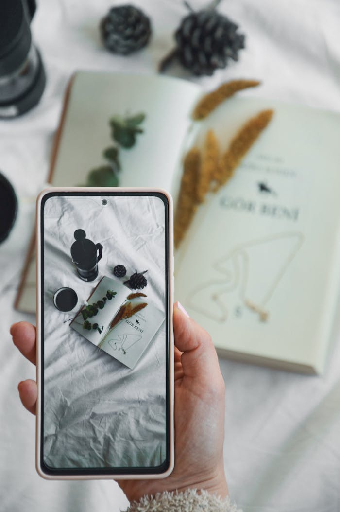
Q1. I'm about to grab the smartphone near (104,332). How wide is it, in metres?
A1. about 0.079 m

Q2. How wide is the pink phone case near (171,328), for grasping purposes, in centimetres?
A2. about 8.0 cm

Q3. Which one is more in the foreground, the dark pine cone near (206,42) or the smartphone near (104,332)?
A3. the smartphone

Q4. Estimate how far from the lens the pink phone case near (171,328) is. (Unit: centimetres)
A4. about 46.5 cm

